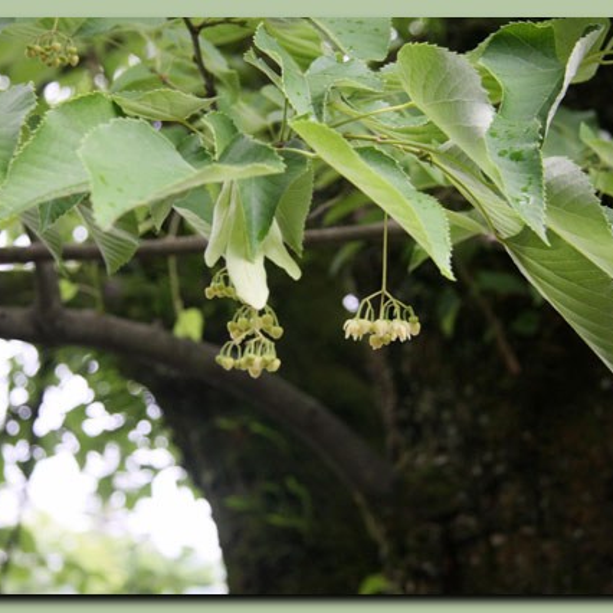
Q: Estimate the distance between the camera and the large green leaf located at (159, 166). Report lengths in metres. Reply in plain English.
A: Roughly 0.70 metres from the viewpoint.
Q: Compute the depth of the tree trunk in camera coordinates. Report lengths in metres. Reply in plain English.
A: It's roughly 1.53 metres from the lens.
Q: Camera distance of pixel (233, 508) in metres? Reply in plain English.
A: I'd say 1.85 metres.
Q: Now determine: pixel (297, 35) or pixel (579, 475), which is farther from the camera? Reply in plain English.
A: Pixel (579, 475) sits farther back.
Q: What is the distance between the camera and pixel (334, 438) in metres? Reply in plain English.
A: About 1.49 metres from the camera.
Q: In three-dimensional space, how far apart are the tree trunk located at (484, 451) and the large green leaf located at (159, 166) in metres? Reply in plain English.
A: Estimated: 0.87 metres.
